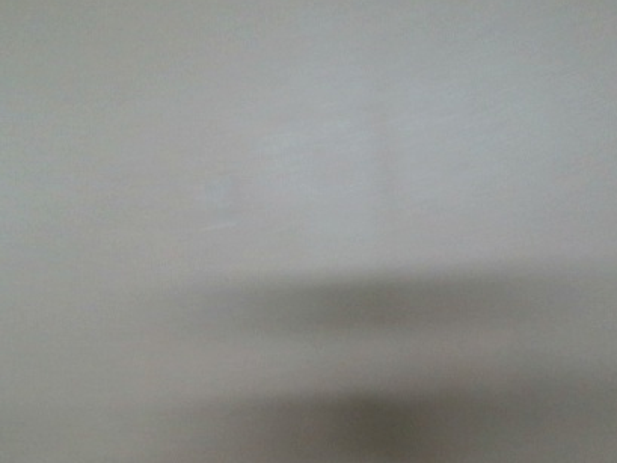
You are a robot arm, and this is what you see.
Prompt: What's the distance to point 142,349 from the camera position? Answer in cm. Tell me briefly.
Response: From the viewpoint of this photo, point 142,349 is 34.5 centimeters away.

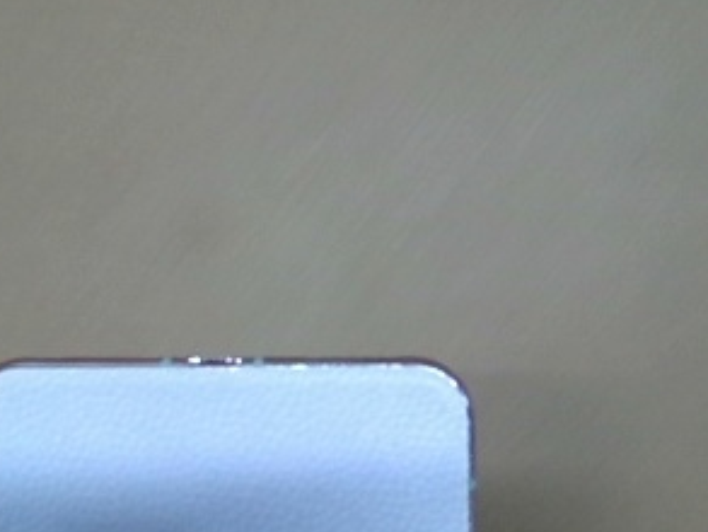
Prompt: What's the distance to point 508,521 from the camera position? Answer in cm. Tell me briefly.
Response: From the viewpoint of this photo, point 508,521 is 16.6 centimeters away.

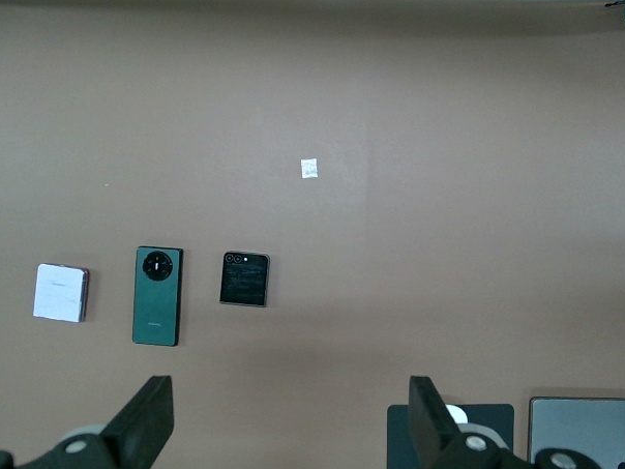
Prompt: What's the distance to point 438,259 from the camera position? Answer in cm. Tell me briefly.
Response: From the viewpoint of this photo, point 438,259 is 63.7 centimeters away.

